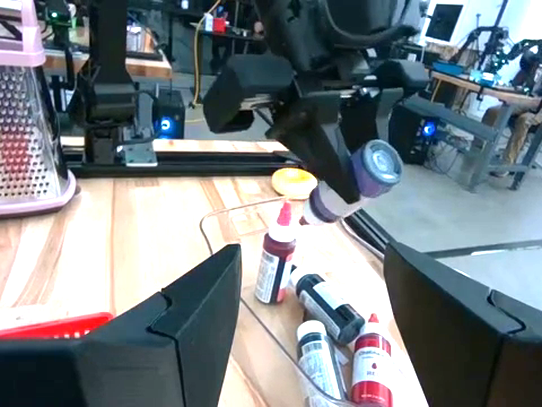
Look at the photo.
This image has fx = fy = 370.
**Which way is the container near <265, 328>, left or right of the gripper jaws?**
left

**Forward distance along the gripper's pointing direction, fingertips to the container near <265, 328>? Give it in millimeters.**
219 mm

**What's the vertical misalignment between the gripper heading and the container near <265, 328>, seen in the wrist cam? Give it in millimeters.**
202 mm down

